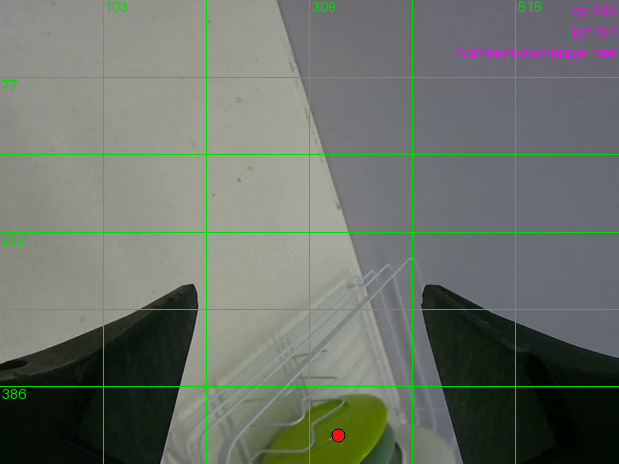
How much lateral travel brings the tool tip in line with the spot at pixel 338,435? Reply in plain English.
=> Roughly 1.0 inches right for the spot at pixel 338,435.
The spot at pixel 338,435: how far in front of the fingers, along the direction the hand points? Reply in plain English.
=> 0.6 inches ahead.
